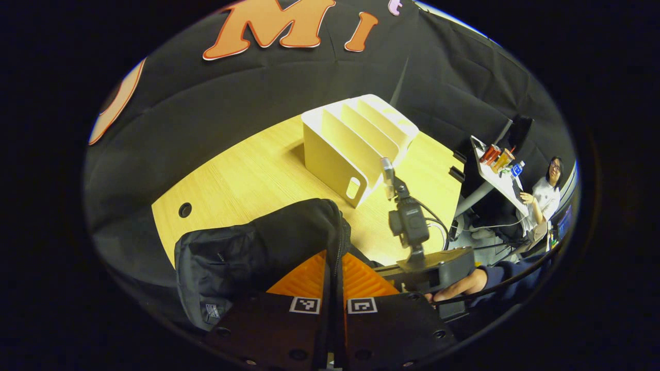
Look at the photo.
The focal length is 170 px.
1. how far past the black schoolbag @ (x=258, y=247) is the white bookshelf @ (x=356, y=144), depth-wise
by 4.6 inches
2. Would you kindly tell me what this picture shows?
A wide-angle camera view shows a gripper with orange fingers above a wooden table holding a black bag and a pale organizer with several slots, with black fabric and large orange letters behind it and a person seated off to the right.
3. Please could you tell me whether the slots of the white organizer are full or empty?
The slots that can be seen look empty.
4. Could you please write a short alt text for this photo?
A fisheye view of a light wooden table with a black bag and a white divided organizer on it, in front of a dark curtain.
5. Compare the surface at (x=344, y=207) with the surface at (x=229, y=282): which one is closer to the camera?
That would be the surface at (x=229, y=282).
